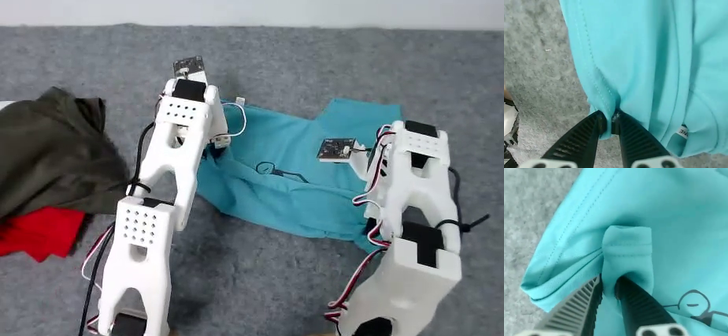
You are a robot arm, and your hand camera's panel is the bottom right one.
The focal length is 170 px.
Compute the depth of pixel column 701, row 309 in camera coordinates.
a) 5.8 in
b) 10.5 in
a)
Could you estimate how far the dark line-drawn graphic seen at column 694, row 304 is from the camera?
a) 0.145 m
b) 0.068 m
a)
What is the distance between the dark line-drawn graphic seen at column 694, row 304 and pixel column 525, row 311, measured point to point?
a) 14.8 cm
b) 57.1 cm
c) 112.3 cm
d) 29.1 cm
a)
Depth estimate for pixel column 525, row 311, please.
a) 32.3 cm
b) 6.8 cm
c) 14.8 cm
c)
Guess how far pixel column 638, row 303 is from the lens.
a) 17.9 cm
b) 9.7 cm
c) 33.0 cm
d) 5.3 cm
b)
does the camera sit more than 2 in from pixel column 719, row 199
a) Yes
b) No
a)
